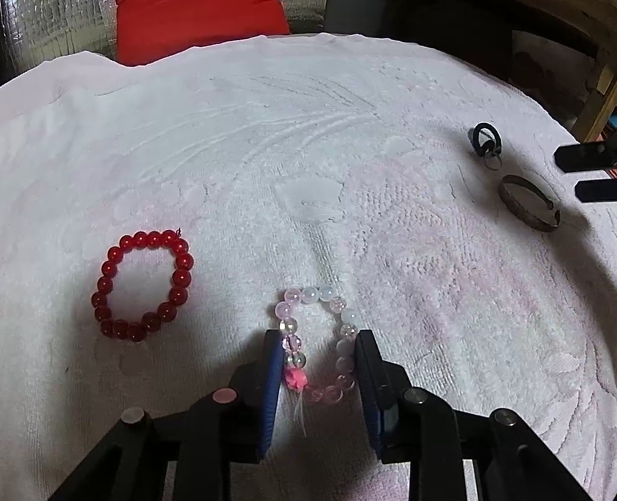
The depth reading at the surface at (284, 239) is 6.1 inches.
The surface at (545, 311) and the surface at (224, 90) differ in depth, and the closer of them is the surface at (545, 311).
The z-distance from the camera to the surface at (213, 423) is 2.5 inches.
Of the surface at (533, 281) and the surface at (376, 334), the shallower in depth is the surface at (376, 334).
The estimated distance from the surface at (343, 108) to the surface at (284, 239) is 6.1 inches.
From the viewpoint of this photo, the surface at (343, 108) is 9.6 inches away.
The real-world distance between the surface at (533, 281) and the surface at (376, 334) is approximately 4.3 inches.
